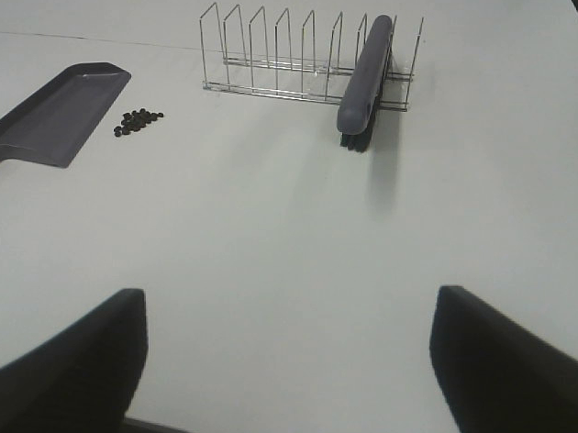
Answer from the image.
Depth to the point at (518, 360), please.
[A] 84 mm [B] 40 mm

A

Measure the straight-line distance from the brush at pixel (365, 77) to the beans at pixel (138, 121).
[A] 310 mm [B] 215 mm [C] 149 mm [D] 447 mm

A

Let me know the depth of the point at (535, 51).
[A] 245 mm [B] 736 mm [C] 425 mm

B

